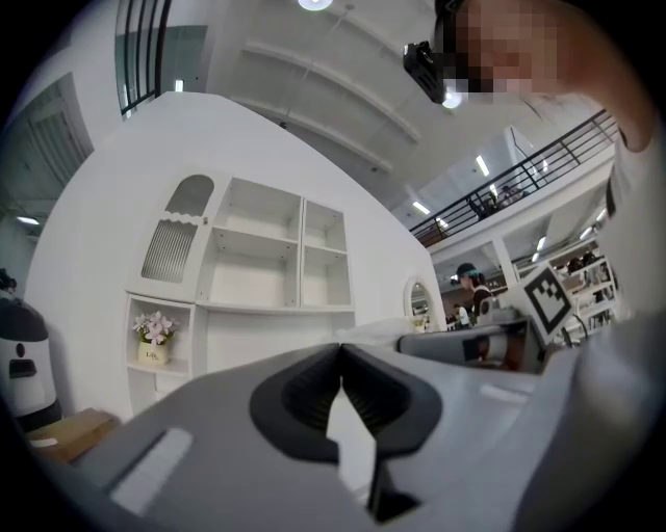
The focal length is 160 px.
### Identify the one closer to the camera: the spot at pixel 228,277 or the spot at pixel 472,182.
The spot at pixel 228,277

### Can you measure the spot at pixel 437,182 to the spot at pixel 330,140? Report lengths in feet. Roughly is fine.
12 ft

### Please report the distance between the lens and the spot at pixel 349,180. Report lengths in feet. Roughly is fine.
6 ft

